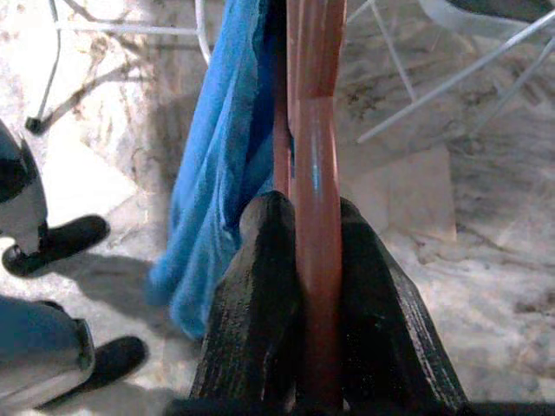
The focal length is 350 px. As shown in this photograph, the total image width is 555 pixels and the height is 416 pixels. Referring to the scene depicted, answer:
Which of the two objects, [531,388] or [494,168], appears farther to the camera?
[494,168]

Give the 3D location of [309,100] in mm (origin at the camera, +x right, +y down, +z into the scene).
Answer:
(6, -20, 68)

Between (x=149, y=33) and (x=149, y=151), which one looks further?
(x=149, y=33)

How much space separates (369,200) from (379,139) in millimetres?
211

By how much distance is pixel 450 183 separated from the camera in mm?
1021

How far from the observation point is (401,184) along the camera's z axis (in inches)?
38.63

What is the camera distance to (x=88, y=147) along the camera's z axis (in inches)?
32.30

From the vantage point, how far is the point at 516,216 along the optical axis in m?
1.02

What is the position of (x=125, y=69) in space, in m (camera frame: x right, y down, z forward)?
(-0.408, -0.362, 0.934)

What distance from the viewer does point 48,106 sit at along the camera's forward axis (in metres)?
0.84

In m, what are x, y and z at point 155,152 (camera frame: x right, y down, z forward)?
(-0.298, -0.129, 0.855)

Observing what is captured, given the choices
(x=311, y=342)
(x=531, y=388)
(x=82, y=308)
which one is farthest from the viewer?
(x=531, y=388)

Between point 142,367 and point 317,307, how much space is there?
2.371 feet

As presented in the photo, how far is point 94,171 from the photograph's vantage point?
802 mm

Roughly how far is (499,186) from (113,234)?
42.30 inches

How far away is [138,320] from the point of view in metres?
0.70

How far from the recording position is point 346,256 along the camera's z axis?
0.216 ft

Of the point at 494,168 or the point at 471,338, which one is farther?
the point at 494,168

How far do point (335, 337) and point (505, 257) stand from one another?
1083 mm

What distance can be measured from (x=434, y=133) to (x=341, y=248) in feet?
3.80

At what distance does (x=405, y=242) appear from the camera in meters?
0.91

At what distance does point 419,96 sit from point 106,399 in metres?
1.17

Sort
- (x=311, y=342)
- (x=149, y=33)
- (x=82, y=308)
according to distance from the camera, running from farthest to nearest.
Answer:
1. (x=149, y=33)
2. (x=82, y=308)
3. (x=311, y=342)
